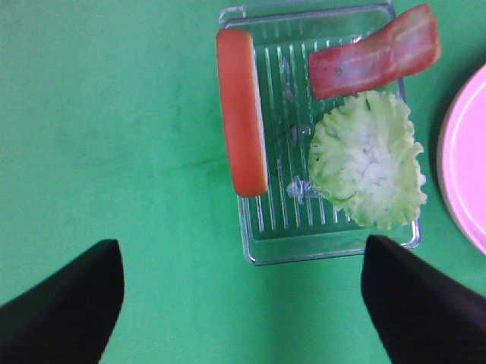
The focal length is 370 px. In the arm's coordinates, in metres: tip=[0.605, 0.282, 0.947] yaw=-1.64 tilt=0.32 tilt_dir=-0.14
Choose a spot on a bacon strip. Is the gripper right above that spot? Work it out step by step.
Bacon strip: at (404, 48)
Where the gripper would land: (230, 192)
Error right in the picture: about 0.122 m
Error up in the picture: about 0.112 m
Picture right, in the arm's axes = (cos(yaw), sin(yaw)) = (cos(-1.64), sin(-1.64)) = (-0.069, -0.998)
Picture up, in the arm's axes = (-sin(yaw), cos(yaw)) = (0.998, -0.069)
Move = error right * picture right + error up * picture up = 0.122 * (-0.069, -0.998) + 0.112 * (0.998, -0.069) = (0.103, -0.129) m
Goal = tip + move = (0.605, 0.282) + (0.103, -0.129) = (0.708, 0.153) m
Distance to move = sqrt(0.103^2 + (-0.129)^2) = 0.165 m
Lined up (within 0.02 m)? 0.165 >= 0.02, so no
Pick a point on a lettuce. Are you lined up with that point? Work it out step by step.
Lettuce: at (363, 164)
Where the gripper would land: (230, 192)
Error right in the picture: about 0.113 m
Error up in the picture: about 0.027 m
Picture right, in the arm's axes = (cos(yaw), sin(yaw)) = (cos(-1.64), sin(-1.64)) = (-0.069, -0.998)
Picture up, in the arm's axes = (-sin(yaw), cos(yaw)) = (0.998, -0.069)
Move = error right * picture right + error up * picture up = 0.113 * (-0.069, -0.998) + 0.027 * (0.998, -0.069) = (0.019, -0.115) m
Goal = tip + move = (0.605, 0.282) + (0.019, -0.115) = (0.624, 0.167) m
Distance to move = sqrt(0.019^2 + (-0.115)^2) = 0.117 m
Lined up (within 0.02 m)? 0.117 >= 0.02, so no
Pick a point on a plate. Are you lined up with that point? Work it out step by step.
Plate: at (461, 163)
Where the gripper would land: (230, 192)
Error right in the picture: about 0.196 m
Error up in the picture: about 0.030 m
Picture right, in the arm's axes = (cos(yaw), sin(yaw)) = (cos(-1.64), sin(-1.64)) = (-0.069, -0.998)
Picture up, in the arm's axes = (-sin(yaw), cos(yaw)) = (0.998, -0.069)
Move = error right * picture right + error up * picture up = 0.196 * (-0.069, -0.998) + 0.030 * (0.998, -0.069) = (0.016, -0.198) m
Goal = tip + move = (0.605, 0.282) + (0.016, -0.198) = (0.621, 0.084) m
Distance to move = sqrt(0.016^2 + (-0.198)^2) = 0.199 m
Lined up (within 0.02 m)? 0.199 >= 0.02, so no
